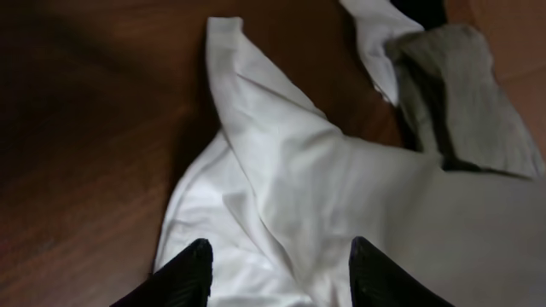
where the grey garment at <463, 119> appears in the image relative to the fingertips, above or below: above
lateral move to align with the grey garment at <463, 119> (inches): right by 9
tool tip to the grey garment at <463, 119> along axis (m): 0.23
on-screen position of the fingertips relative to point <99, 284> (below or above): above
